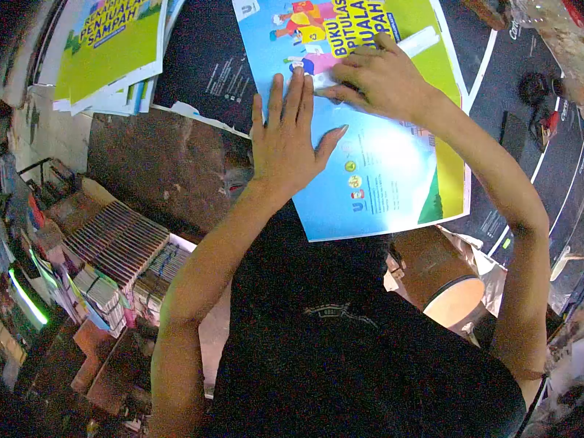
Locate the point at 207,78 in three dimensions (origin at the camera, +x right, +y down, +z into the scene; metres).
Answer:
(-0.128, -0.206, 0.266)

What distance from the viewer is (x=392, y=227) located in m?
0.36

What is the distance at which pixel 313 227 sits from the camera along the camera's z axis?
384 millimetres

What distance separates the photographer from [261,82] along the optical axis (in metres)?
0.27

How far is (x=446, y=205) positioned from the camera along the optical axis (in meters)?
0.33

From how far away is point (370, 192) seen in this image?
1.088 ft

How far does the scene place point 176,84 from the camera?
0.27 m

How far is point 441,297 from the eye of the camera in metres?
0.78

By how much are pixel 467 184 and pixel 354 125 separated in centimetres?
23.6

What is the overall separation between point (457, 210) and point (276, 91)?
369 millimetres

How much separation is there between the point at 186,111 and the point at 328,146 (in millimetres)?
224

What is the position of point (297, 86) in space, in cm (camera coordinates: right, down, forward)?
(0.5, -17.6, 25.9)

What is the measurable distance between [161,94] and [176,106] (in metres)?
0.04

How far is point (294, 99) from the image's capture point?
0.27 m

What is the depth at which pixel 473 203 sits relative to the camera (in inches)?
12.68

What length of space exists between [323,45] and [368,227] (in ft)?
0.99

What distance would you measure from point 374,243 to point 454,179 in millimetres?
196

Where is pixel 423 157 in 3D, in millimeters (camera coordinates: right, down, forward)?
(203, -97, 294)
